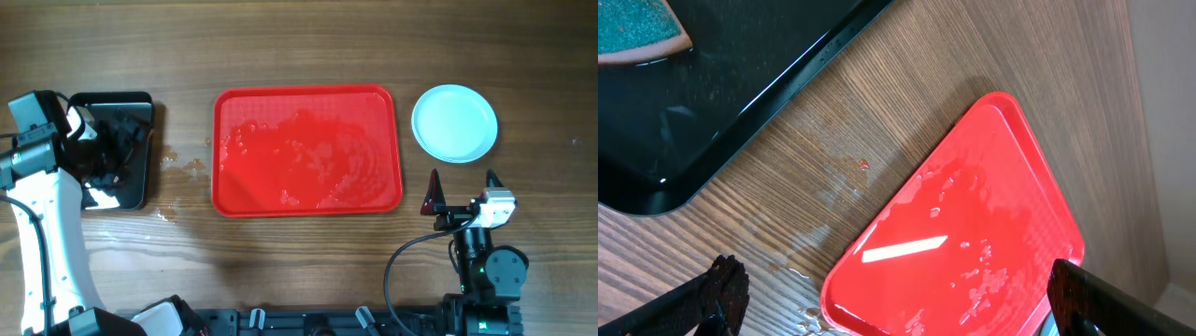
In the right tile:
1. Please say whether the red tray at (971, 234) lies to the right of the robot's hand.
yes
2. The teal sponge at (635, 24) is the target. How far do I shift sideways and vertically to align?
left by 13.0 centimetres; up by 7.1 centimetres
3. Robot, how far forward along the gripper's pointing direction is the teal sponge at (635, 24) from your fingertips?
9.6 centimetres
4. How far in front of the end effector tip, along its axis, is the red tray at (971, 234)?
23.1 centimetres
